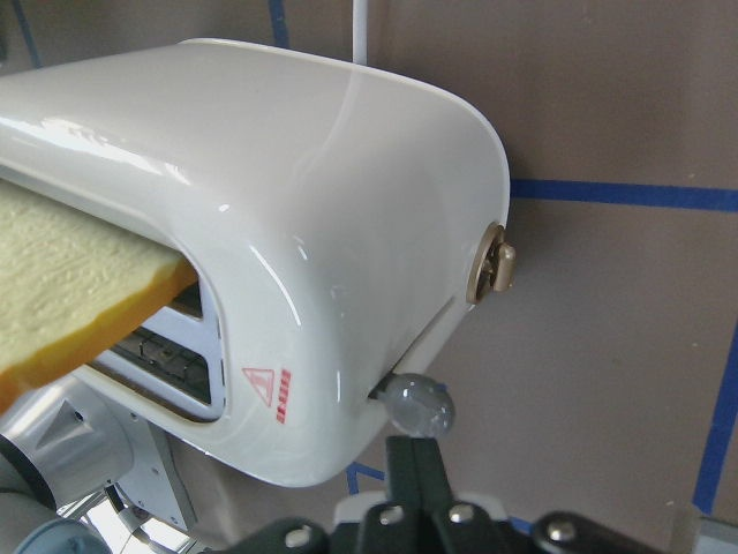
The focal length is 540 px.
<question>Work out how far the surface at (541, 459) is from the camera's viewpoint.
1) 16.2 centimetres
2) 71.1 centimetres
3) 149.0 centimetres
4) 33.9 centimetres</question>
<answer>4) 33.9 centimetres</answer>
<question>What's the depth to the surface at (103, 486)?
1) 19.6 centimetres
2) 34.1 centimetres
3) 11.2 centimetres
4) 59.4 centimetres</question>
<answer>4) 59.4 centimetres</answer>
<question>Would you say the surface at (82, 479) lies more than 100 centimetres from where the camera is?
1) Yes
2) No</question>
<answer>2) No</answer>
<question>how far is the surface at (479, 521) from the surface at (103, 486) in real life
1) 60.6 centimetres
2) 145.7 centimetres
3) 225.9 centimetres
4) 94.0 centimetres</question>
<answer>1) 60.6 centimetres</answer>
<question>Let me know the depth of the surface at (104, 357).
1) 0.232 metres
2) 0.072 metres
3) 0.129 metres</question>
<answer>1) 0.232 metres</answer>
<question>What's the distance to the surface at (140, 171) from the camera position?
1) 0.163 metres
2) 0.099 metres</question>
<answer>1) 0.163 metres</answer>
